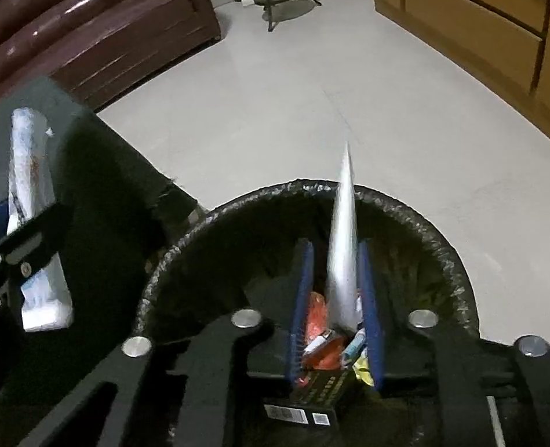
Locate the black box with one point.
(319, 403)

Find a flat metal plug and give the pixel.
No flat metal plug in view.

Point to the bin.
(417, 247)

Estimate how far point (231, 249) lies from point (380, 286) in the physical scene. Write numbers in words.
Two hundred twenty-seven millimetres.

